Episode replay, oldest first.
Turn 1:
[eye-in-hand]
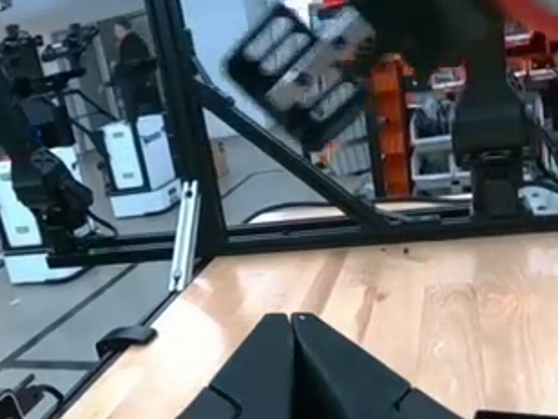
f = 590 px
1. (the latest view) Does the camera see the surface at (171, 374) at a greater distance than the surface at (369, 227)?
no
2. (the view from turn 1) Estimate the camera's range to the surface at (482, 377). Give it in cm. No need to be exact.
I'd say 41cm.
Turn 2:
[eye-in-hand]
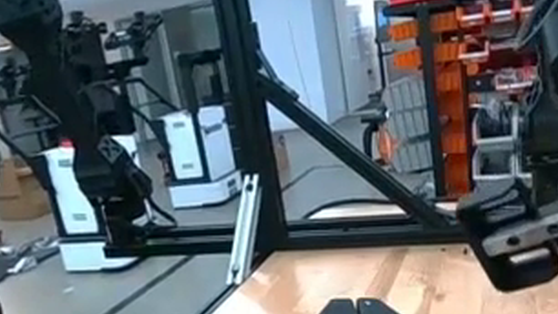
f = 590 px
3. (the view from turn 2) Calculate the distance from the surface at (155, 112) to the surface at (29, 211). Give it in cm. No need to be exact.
Somewhere around 116cm.
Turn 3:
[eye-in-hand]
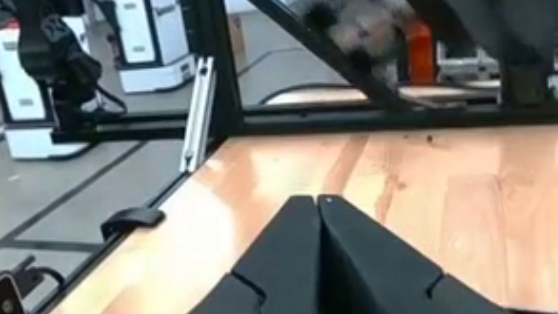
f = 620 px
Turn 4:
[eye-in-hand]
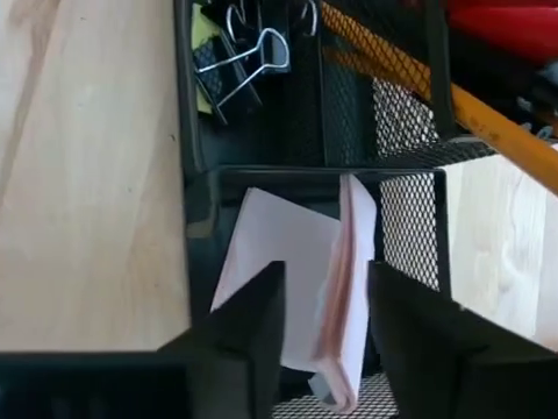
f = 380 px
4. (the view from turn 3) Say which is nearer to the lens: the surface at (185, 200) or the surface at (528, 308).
Pretty sure it's the surface at (528, 308).
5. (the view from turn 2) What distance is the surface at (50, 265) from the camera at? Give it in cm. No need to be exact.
That's 357cm.
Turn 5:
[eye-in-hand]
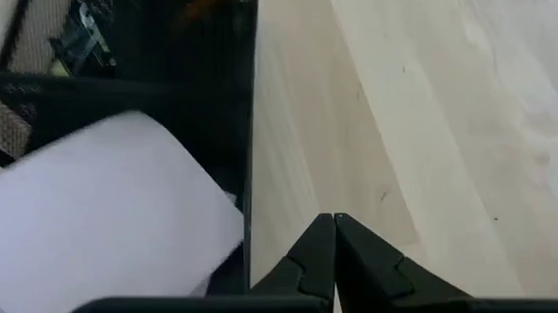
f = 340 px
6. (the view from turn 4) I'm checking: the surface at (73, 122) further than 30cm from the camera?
no
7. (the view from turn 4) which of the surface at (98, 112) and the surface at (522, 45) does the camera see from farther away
The surface at (98, 112), by depth.
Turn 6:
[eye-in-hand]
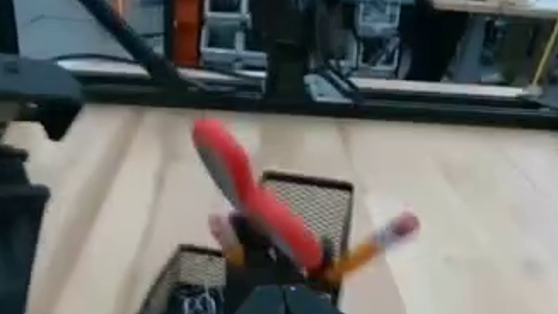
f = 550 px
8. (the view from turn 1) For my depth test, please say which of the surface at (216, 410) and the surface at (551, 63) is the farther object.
I think the surface at (551, 63).
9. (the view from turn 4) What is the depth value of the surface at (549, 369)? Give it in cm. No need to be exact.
Estimated at 4cm.
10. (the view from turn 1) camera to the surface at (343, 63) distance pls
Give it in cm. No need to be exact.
It's roughly 24cm from the lens.
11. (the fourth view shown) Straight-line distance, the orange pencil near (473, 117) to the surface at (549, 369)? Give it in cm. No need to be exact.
About 7cm, straight-line.
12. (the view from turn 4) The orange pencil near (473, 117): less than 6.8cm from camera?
no
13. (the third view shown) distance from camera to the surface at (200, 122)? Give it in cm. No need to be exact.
It's 70cm away.
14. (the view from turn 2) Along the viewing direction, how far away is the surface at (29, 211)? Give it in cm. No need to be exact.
400cm.
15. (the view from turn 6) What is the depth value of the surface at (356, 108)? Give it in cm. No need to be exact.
69cm from the camera.
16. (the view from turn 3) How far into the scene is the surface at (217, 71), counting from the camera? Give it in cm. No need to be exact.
Roughly 73cm.
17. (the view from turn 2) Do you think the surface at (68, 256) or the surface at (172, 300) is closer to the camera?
The surface at (172, 300), I think.
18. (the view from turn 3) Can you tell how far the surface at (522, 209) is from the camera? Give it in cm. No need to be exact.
I'd estimate 49cm.
